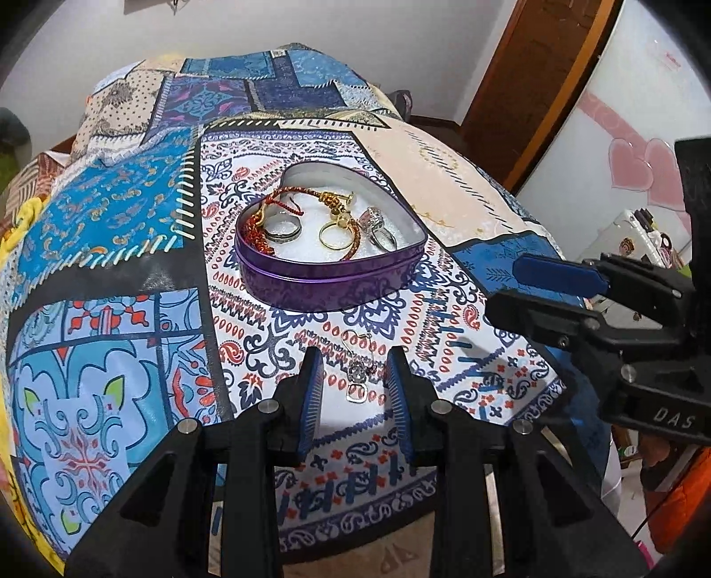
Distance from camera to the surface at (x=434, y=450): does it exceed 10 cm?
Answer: no
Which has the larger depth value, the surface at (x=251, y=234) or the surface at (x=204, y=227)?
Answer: the surface at (x=204, y=227)
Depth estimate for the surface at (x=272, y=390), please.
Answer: 11.6 cm
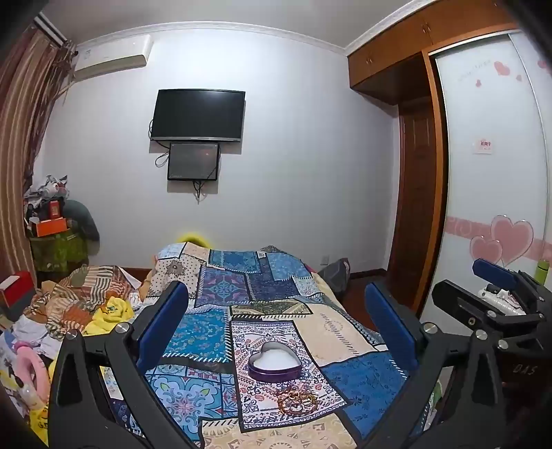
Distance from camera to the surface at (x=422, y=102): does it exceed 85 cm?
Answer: yes
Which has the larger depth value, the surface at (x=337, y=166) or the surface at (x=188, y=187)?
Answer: the surface at (x=337, y=166)
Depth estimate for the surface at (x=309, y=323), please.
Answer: 54.7 cm
